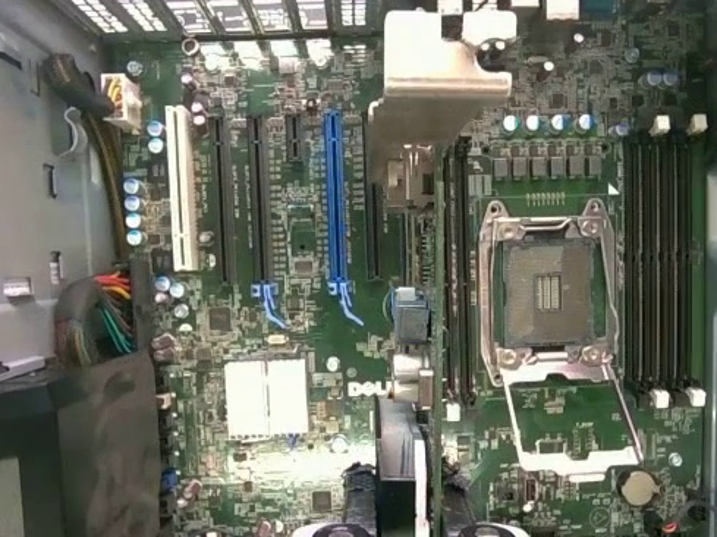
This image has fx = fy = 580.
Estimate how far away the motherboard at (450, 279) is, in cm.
32.1
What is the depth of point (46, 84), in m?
0.25
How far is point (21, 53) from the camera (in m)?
0.23
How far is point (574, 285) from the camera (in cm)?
32.1
